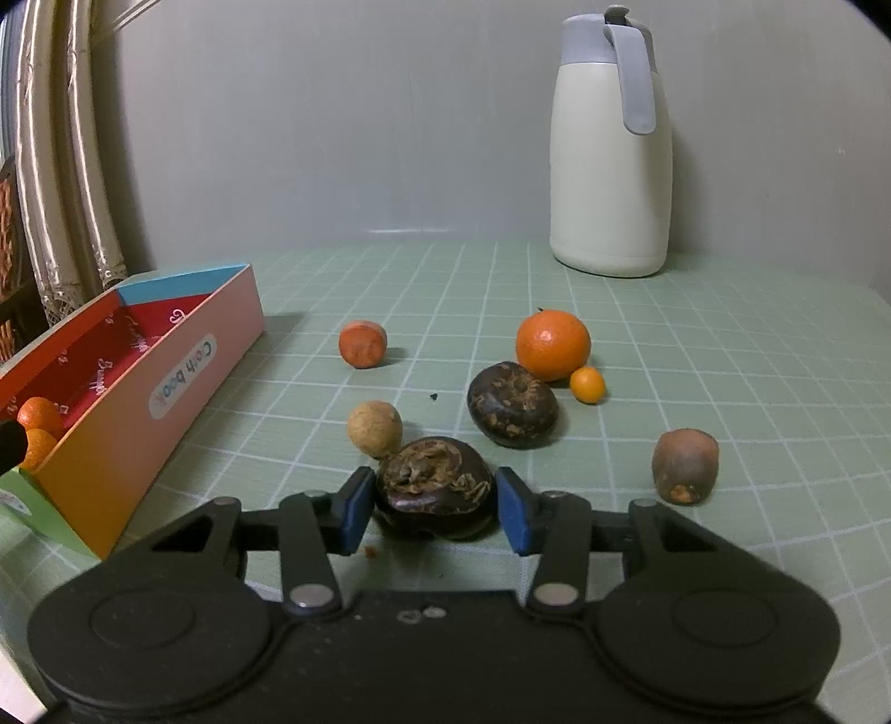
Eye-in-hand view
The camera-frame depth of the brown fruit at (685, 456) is 14 cm.
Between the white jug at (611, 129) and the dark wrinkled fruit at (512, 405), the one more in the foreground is the dark wrinkled fruit.
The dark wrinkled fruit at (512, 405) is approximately 4 cm in width.
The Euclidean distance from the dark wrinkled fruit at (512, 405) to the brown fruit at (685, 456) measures 8 cm.
